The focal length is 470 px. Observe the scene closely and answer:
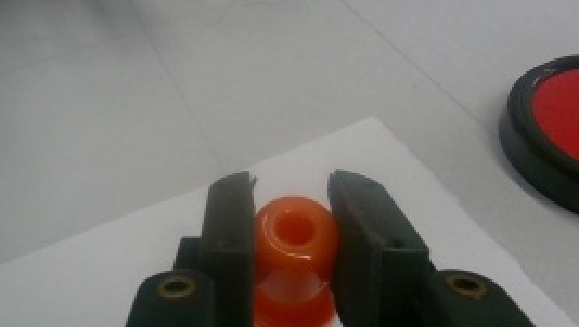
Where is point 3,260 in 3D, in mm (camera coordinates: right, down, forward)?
(-90, 31, 139)

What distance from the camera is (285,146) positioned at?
17.1 centimetres

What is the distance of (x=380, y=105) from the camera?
0.18 m

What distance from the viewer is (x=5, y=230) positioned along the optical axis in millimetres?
147

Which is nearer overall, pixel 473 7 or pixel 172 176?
pixel 172 176

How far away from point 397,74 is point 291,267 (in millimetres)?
135

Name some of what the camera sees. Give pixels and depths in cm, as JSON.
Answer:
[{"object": "orange stamp", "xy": [291, 265], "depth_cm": 8.0}]

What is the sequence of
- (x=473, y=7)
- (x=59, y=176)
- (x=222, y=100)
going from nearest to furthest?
(x=59, y=176), (x=222, y=100), (x=473, y=7)

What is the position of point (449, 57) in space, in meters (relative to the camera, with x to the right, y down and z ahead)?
(0.066, -0.044, 0.204)

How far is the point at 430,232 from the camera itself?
0.476 ft

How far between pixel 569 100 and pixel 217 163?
120 mm

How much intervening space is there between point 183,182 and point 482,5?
0.16 m

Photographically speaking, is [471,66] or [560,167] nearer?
[560,167]

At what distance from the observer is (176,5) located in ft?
0.77

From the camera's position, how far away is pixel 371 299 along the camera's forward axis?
2.71 inches

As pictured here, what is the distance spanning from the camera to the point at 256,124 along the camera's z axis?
0.585 ft

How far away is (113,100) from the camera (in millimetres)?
189

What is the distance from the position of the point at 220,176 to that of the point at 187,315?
0.340 ft
